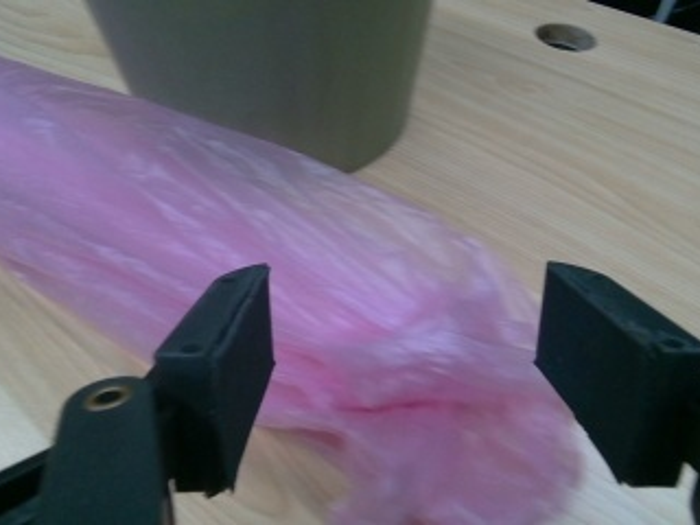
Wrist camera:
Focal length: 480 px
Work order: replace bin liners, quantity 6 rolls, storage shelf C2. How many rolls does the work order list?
6 rolls
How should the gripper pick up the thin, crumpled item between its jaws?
Pinch a bunched-up fold gently and lift slowly so the thin plastic doesn't tear or slip.
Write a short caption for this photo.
A robot gripper hovers over a wooden table with a crumpled pink plastic bag and a greenish-grey container.
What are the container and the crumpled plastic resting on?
A light wooden tabletop
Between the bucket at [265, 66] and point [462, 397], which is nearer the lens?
point [462, 397]
